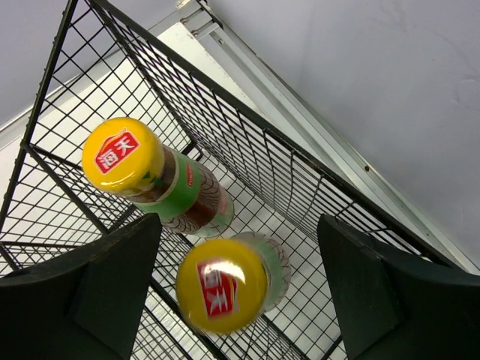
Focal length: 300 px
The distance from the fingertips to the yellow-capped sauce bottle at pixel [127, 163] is 6 cm.
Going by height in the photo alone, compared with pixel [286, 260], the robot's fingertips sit higher.
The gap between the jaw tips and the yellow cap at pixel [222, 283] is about 5 cm.
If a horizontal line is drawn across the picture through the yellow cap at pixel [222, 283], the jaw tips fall above it.
